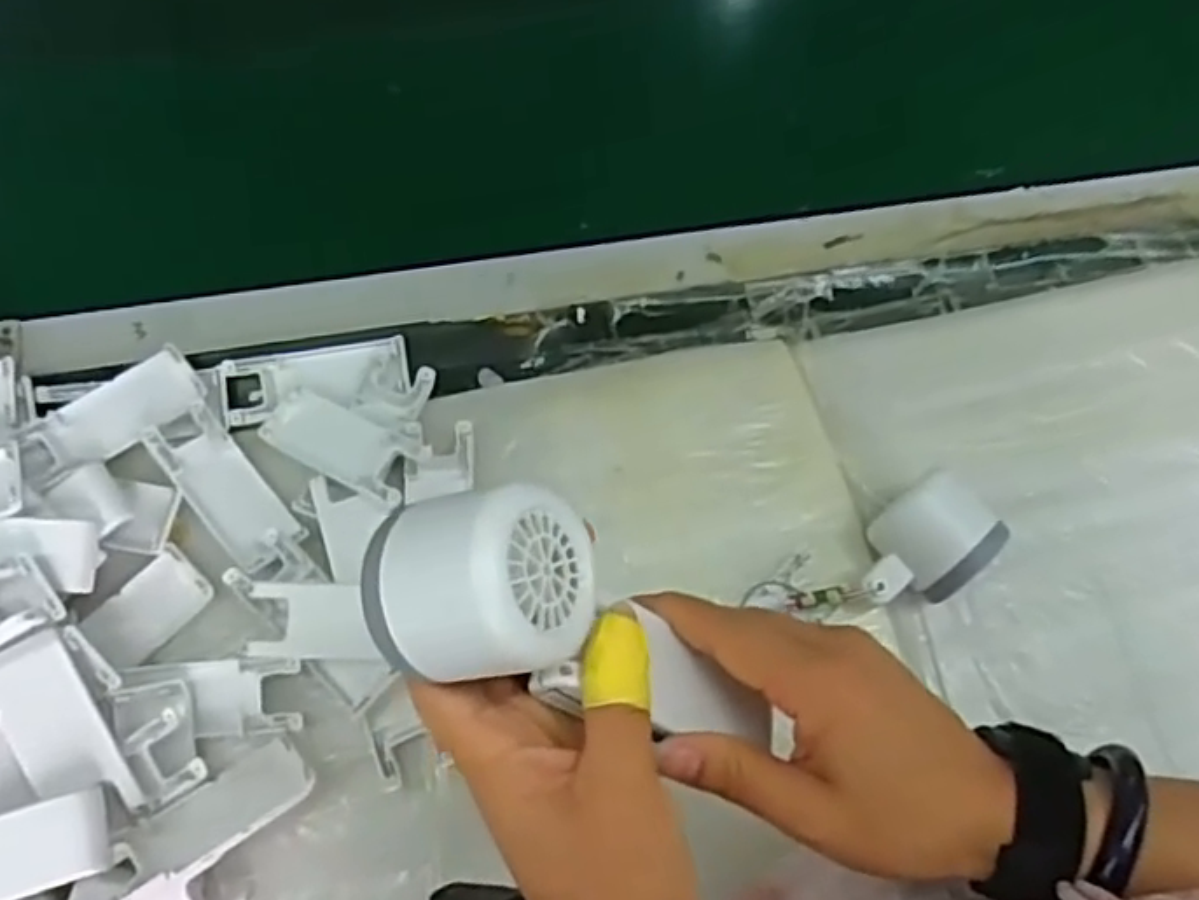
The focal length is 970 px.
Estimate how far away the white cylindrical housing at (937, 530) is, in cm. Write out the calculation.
Opposite edges: (899, 494), (978, 574)
Physical size ~ 6.2 cm
Apparent size = sqrt((978 - 899)**2 + (574 - 494)**2) = 112 px
Distance from the camera = focal length * physical size / apparent size = 970 * 6.2 / 112 = 53.7 cm
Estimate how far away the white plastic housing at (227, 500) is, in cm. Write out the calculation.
Opposite edges: (188, 416), (306, 570)
Physical size ~ 10.8 cm
Apparent size = sqrt((306 - 188)**2 + (570 - 416)**2) = 194 px
Distance from the camera = focal length * physical size / apparent size = 970 * 10.8 / 194 = 54.0 cm
